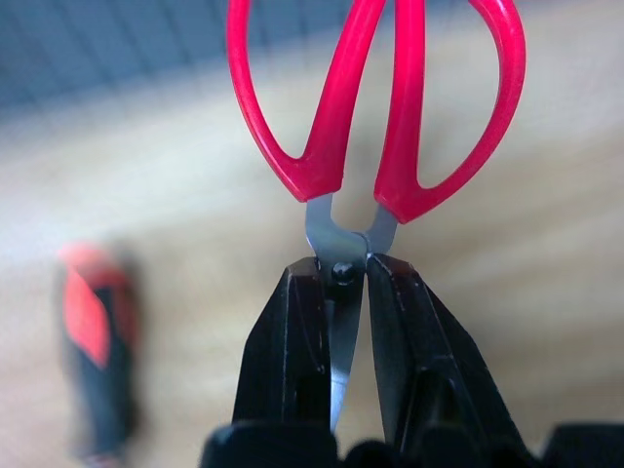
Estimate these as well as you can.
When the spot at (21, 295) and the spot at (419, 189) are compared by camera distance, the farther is the spot at (21, 295).
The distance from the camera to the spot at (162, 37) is 21.1 cm.
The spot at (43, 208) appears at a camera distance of 23.8 cm.
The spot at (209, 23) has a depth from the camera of 21.0 cm.
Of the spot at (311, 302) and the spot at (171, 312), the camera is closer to the spot at (311, 302).
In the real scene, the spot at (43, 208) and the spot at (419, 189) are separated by 23.9 cm, point to point.
